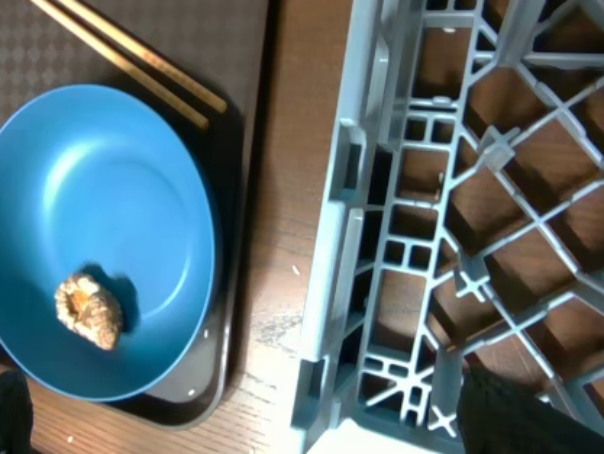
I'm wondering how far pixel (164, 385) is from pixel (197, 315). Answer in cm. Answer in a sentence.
Between pixel (197, 315) and pixel (164, 385), the distance is 8.5 centimetres.
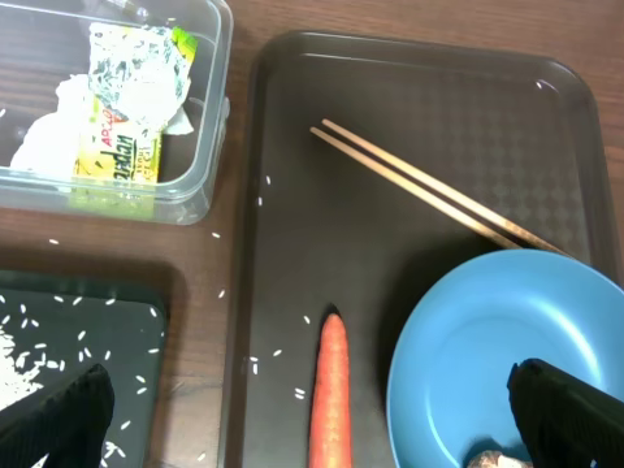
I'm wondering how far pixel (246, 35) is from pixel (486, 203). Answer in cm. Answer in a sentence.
Between pixel (486, 203) and pixel (246, 35), the distance is 24.8 centimetres.
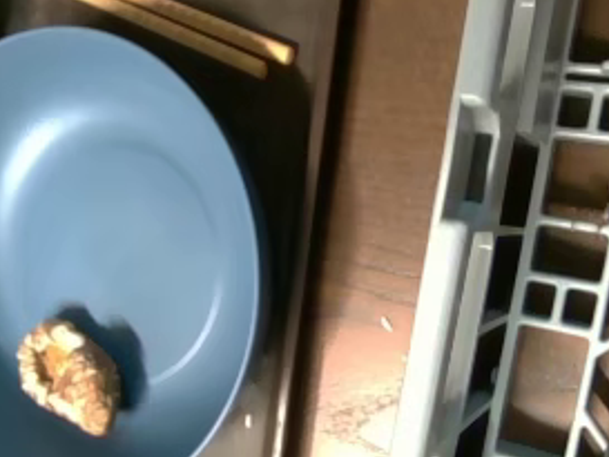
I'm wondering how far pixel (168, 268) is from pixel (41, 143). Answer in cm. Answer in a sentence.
Between pixel (41, 143) and pixel (168, 268), the distance is 8.9 centimetres.
